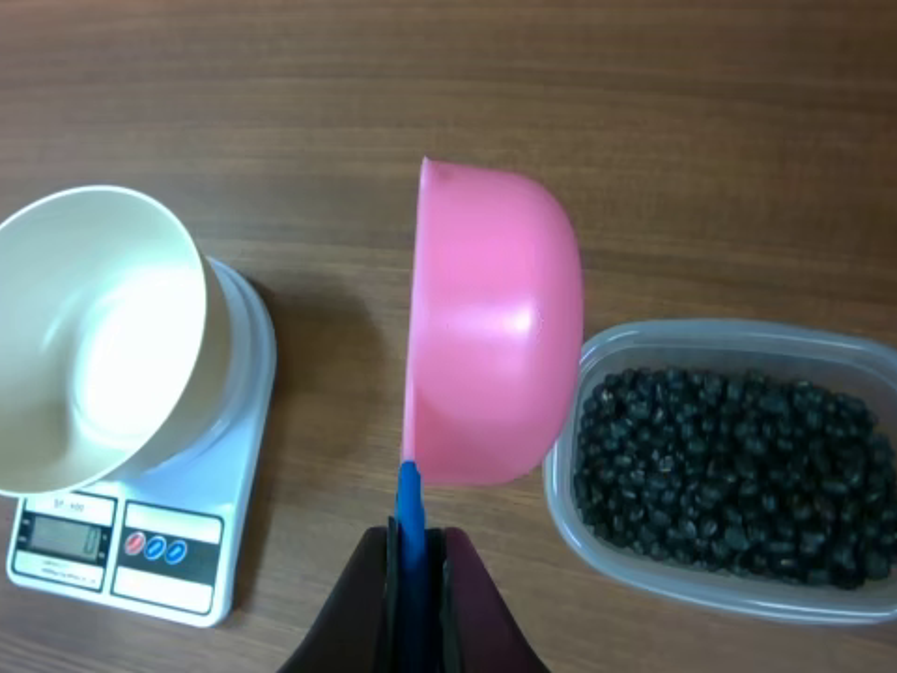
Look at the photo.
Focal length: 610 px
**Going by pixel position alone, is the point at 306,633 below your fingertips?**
yes

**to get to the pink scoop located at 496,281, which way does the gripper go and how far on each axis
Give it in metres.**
0.014 m right, 0.036 m up, 0.029 m forward

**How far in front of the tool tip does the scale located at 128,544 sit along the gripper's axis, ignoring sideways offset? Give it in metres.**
0.201 m

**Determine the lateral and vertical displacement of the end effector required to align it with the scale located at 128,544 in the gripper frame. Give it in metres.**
0.174 m left, 0.191 m down

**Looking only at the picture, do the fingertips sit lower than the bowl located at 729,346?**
yes

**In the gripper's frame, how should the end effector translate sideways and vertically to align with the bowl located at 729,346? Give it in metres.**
0.140 m right, 0.047 m down

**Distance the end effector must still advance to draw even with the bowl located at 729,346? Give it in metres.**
0.176 m

